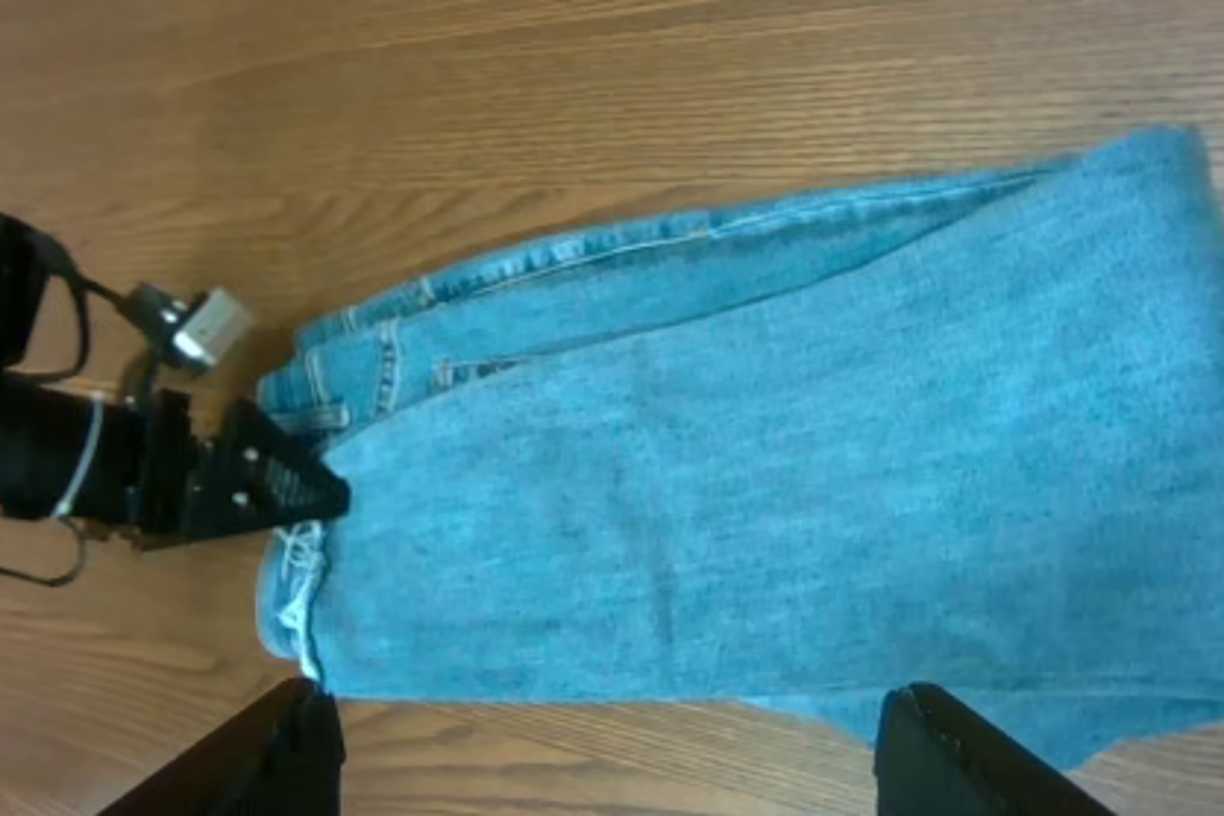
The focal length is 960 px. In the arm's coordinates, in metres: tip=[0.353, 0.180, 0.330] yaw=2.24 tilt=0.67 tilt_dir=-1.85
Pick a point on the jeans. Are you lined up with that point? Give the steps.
Jeans: pixel (799, 450)
Where the gripper would land if lowered vertically: (937, 543)
Error right in the image ≈ -0.056 m
Error up in the image ≈ 0.038 m
Image right, in the arm's axes = (cos(yaw), sin(yaw)) = (cos(2.24), sin(2.24)) = (-0.620, 0.784)
Image up, in the arm's axes = (-sin(yaw), cos(yaw)) = (-0.784, -0.620)
Move = error right × image right + error up × image up = -0.056 × (-0.620, 0.784) + 0.038 × (-0.784, -0.620) = (0.005, -0.067) m
Goal = tip + move = (0.353, 0.180) + (0.005, -0.067) = (0.358, 0.113) m
Length of the move = √(0.005² + (-0.067)²) = 0.067 m
Lined up (within 0.02 m)? 0.067 ≥ 0.02, so no
